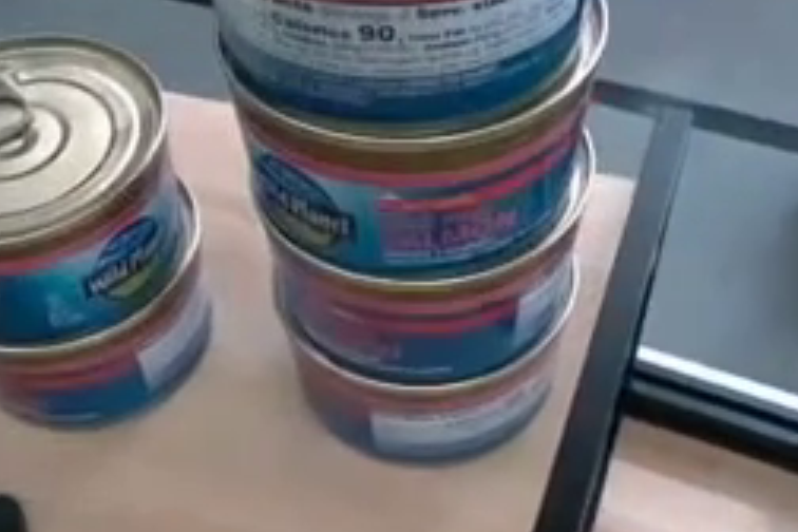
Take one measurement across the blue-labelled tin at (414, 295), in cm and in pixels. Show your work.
Actual span ≈ 7.6 cm
Endpoints: (291, 319), (574, 266)
Span in the image = √((574 - 291)² + (319 - 266)²) = 288 px
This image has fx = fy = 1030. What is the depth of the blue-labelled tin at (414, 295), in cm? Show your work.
Distance = focal length · actual span / span in the image = 1030 · 7.6 / 288 = 27.2 cm
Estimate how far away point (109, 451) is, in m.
0.319
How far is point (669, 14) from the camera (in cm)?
209.9
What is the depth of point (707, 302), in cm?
164.8
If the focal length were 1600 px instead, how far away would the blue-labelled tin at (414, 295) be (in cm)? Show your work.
Distance = focal length · actual span / span in the image = 1600 · 7.6 / 288 = 42.2 cm
